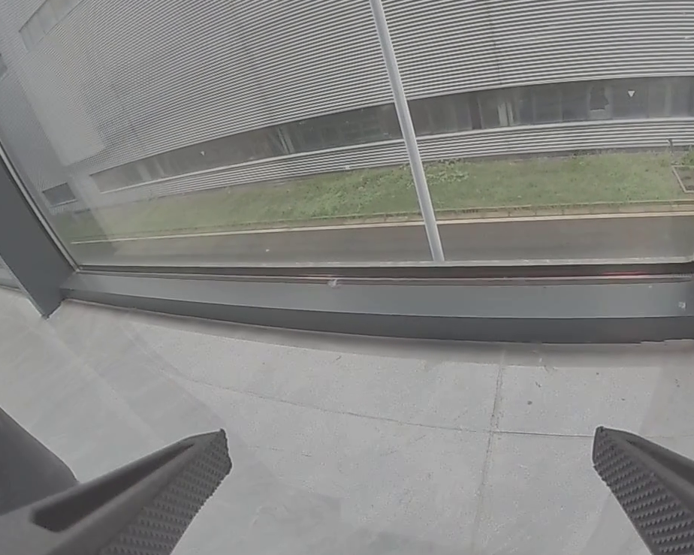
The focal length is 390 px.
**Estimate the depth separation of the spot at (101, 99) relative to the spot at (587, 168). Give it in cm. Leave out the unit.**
22

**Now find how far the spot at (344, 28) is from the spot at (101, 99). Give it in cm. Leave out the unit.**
47

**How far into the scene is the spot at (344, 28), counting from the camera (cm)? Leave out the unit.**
36

